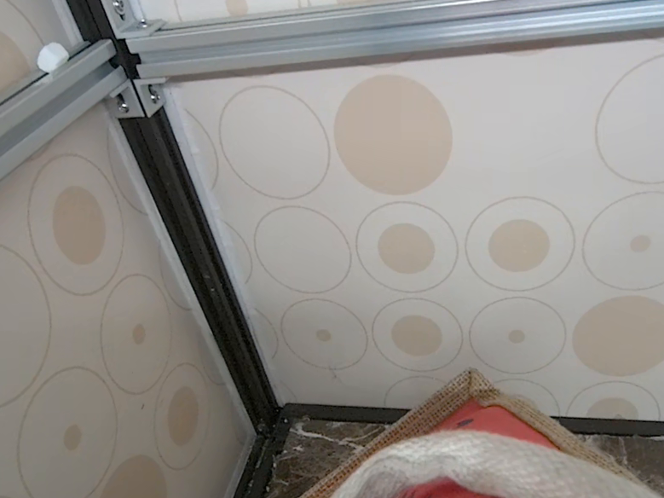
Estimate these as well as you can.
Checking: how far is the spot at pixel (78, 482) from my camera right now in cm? 46.9 cm
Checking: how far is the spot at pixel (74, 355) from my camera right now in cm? 47.6 cm
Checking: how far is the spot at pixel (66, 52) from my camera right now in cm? 48.6 cm
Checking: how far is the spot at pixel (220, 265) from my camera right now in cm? 62.9 cm
